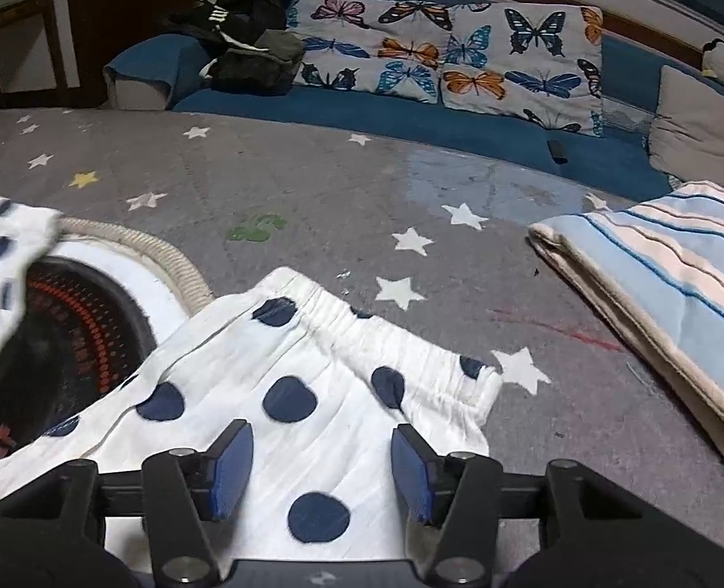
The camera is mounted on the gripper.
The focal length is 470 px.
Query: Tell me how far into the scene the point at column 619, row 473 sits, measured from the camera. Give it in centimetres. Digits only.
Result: 16.5
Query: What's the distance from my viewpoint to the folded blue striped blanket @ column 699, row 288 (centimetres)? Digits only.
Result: 20.7
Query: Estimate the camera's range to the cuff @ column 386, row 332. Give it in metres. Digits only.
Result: 0.179
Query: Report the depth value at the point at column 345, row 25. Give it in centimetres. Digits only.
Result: 150.2
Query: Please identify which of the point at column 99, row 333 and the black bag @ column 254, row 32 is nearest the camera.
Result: point at column 99, row 333
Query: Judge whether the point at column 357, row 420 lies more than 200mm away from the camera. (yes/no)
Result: no
